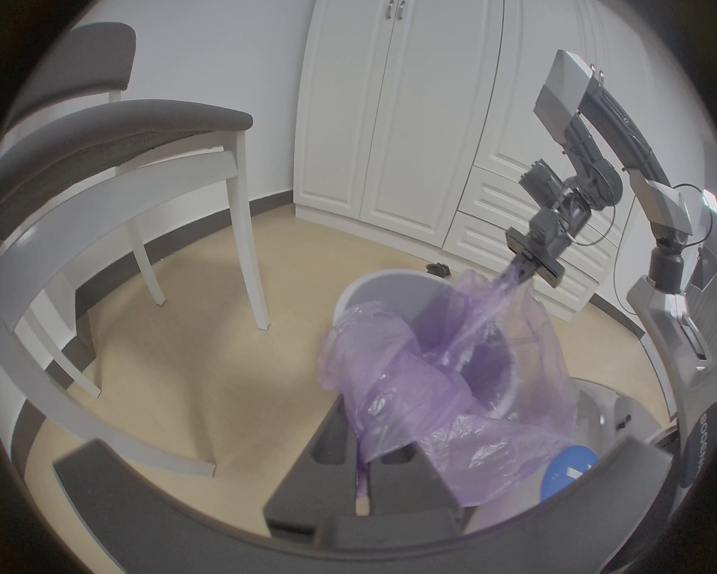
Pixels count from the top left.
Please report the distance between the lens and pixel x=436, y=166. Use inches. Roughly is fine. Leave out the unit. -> 25
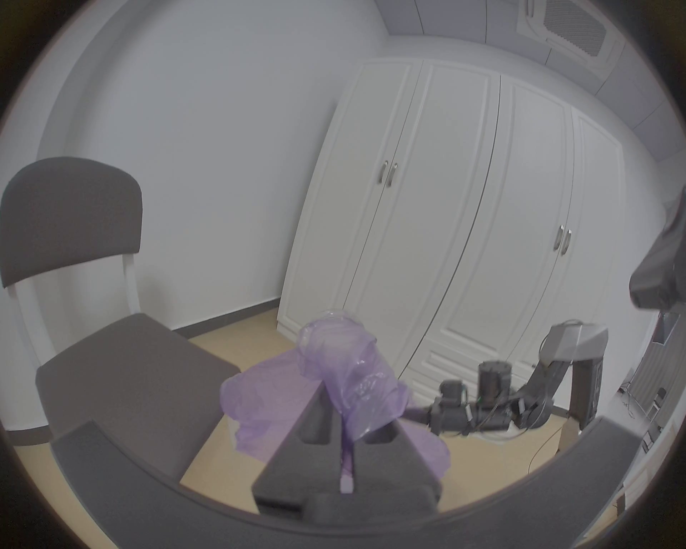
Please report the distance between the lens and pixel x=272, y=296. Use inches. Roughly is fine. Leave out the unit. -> 52
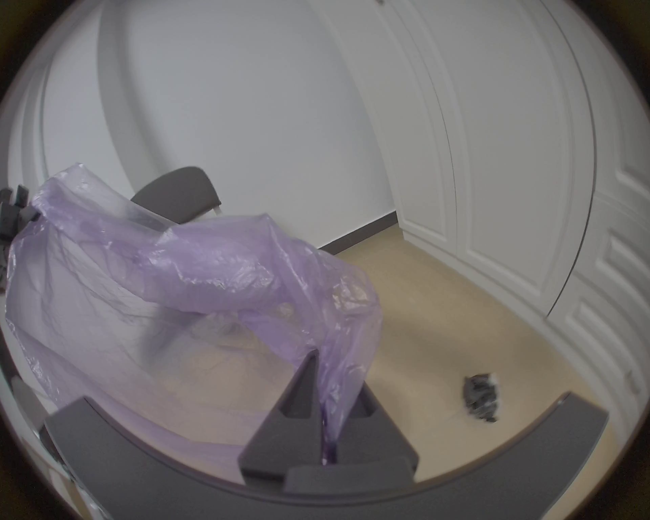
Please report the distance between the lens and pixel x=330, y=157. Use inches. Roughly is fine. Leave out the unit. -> 34
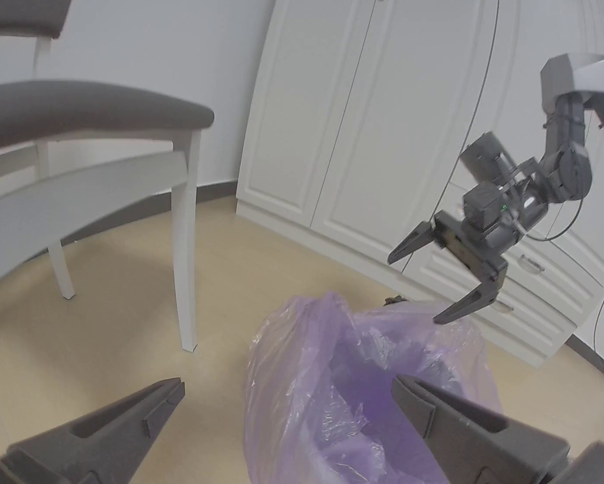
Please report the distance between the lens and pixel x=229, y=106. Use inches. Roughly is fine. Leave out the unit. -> 40
